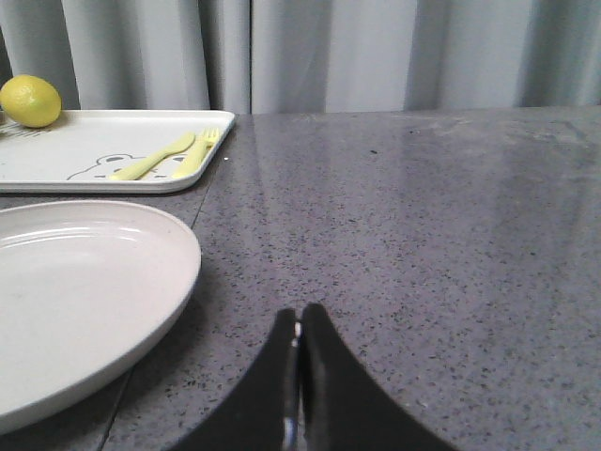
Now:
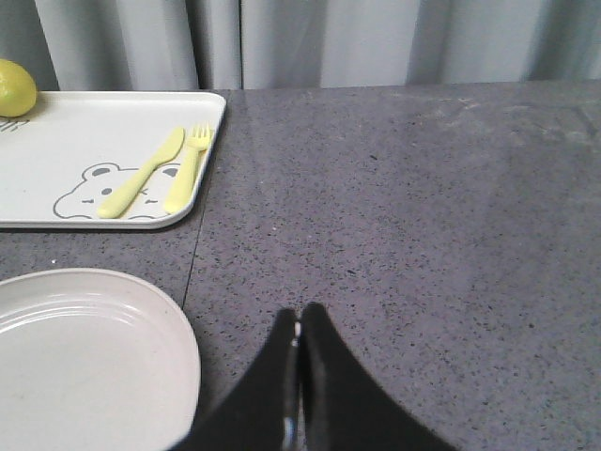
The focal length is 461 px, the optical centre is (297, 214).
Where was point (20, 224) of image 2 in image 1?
[33, 185]
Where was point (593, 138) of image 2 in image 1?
[584, 139]
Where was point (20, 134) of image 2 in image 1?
[41, 138]
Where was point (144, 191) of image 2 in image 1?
[154, 170]
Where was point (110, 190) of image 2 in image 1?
[121, 169]
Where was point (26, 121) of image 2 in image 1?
[48, 131]
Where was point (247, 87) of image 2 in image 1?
[255, 112]
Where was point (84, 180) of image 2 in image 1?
[97, 164]
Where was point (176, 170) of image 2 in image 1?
[184, 158]
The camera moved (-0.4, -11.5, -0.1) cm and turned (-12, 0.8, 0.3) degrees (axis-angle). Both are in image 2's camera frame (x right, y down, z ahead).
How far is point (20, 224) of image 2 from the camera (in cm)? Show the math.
Match in image 1: (33, 185)
Lens distortion: small
Corrected for the turn = (33, 185) rotated by (12, -0.8, -0.3) degrees = (14, 86)
Shift in y = 86 - 224 = -138 px
Pixels from centre = 86 - 214 = -128 px
Depth = (focal length * move down - pixels from centre * move ahead) / shift = (461 * (-11.5) - (-128) * (-0.1)) / (-138) = (-5301.5 - 12.8) / (-138) = -5314.3 / (-138) = 38.5 cm
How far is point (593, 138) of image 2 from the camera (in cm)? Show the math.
Match in image 1: (584, 139)
Lens distortion: small
Corrected for the turn = (584, 139) rotated by (12, -0.8, -0.3) degrees = (591, 34)
Shift in y = 34 - 138 = -104 px
Pixels from centre = 34 - 214 = -180 px
Depth = (focal length * move down - pixels from centre * move ahead) / shift = (461 * (-11.5) - (-180) * (-0.1)) / (-104) = (-5301.5 - 18) / (-104) = -5319.5 / (-104) = 51.1 cm
